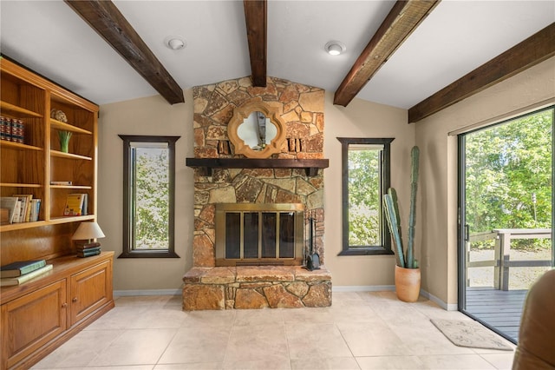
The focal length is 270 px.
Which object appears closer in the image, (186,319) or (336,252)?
(186,319)

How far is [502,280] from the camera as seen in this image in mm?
2768

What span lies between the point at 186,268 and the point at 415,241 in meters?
3.19

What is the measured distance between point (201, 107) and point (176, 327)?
8.75 feet

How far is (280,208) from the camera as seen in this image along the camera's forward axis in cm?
368

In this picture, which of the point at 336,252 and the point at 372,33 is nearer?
the point at 372,33

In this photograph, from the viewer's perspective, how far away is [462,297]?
3146 millimetres

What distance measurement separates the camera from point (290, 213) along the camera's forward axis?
3715 mm

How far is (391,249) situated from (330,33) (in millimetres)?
2931

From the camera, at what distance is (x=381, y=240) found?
12.9 feet

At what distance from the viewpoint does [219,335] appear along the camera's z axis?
2.61 m

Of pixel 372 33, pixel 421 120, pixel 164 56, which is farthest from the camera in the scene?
pixel 421 120

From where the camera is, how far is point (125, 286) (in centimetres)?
363

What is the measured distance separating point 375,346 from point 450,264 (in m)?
1.48

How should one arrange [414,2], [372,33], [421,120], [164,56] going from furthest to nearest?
1. [421,120]
2. [164,56]
3. [372,33]
4. [414,2]

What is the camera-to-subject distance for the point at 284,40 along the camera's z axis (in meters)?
2.69

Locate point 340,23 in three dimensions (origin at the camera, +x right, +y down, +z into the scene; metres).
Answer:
(0.53, -1.35, 2.28)

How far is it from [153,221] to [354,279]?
2.91 metres

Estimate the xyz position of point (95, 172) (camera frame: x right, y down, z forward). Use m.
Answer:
(-2.17, -0.15, 3.25)

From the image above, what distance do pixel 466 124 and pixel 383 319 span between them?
2.27 m

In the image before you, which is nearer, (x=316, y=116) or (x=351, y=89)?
(x=351, y=89)

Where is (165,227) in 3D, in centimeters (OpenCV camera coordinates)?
(-154, 59, 373)

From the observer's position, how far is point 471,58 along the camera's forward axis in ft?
8.13
